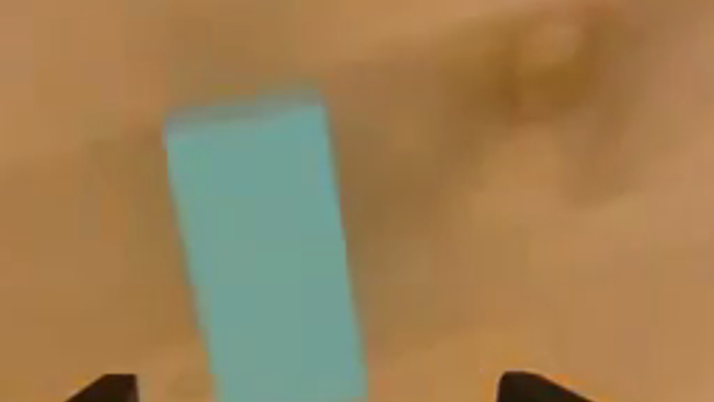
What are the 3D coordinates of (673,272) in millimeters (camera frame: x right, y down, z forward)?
(79, 19, 243)

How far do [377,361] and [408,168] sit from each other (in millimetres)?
51

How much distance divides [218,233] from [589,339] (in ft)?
0.359

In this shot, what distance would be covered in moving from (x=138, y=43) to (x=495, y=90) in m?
0.082

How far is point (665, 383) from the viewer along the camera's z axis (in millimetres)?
255

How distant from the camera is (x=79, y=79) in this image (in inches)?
7.49

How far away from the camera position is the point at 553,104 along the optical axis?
220 mm

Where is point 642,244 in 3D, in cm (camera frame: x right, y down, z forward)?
(7.0, 1.1, 23.9)

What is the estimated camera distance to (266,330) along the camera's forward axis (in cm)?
19.2

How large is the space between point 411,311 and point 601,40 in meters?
0.077

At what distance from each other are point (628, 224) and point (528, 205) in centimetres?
2.8

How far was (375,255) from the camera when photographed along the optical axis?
8.71 inches

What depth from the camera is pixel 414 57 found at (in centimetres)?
20.8

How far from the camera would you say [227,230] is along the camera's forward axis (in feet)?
0.608

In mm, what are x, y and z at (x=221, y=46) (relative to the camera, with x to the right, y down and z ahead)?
(-30, -33, 196)

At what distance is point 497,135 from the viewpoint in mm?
219

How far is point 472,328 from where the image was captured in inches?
9.23
